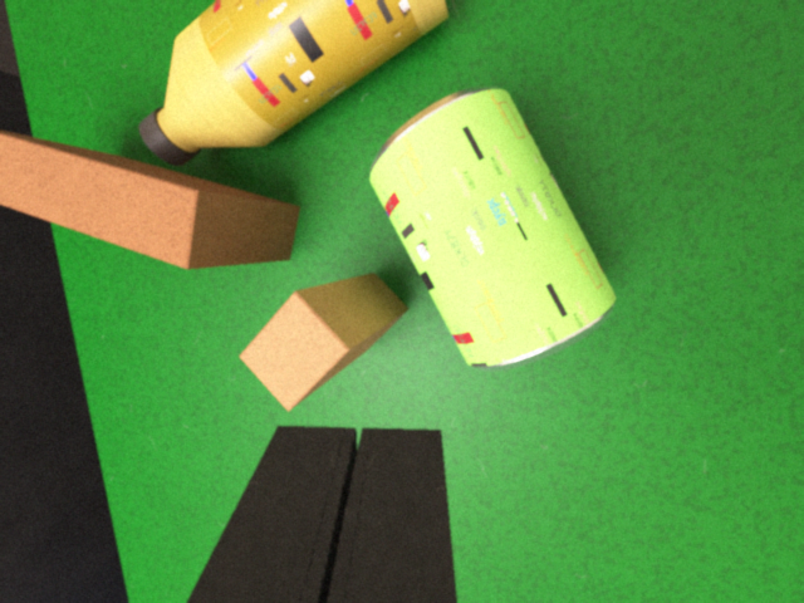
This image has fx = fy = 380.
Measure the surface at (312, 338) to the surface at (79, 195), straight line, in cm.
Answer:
About 14.0 cm.
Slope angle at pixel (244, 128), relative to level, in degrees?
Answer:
About 68 degrees.
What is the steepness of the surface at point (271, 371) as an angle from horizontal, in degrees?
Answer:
About 0 degrees.
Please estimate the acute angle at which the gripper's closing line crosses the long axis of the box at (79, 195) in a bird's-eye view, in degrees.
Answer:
About 15 degrees.
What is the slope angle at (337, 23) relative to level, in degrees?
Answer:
About 44 degrees.
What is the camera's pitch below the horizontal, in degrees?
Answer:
About 72 degrees.
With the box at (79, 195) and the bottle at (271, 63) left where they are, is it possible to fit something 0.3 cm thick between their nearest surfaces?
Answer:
Yes.
